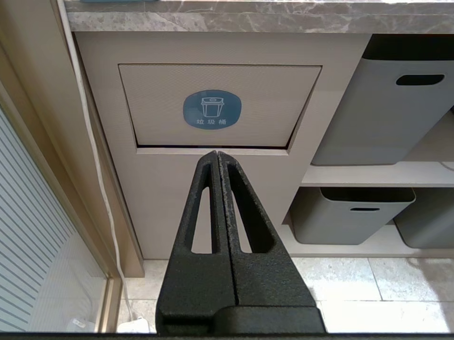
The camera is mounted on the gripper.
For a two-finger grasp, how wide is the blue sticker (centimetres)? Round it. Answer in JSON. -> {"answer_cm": 10}
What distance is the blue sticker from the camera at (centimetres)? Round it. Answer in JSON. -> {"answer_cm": 53}
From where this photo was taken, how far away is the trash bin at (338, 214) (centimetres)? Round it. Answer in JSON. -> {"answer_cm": 87}
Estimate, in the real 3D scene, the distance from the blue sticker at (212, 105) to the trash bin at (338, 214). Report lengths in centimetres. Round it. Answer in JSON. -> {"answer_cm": 57}
